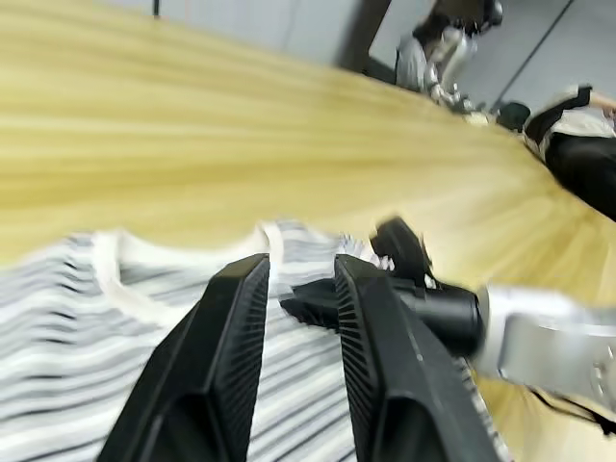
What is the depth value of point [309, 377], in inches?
8 in
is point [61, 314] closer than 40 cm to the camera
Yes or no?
yes
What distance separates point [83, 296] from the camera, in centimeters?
20 cm
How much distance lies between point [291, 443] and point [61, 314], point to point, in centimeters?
17 cm
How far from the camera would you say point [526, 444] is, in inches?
10 in
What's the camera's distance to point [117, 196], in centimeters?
27 cm
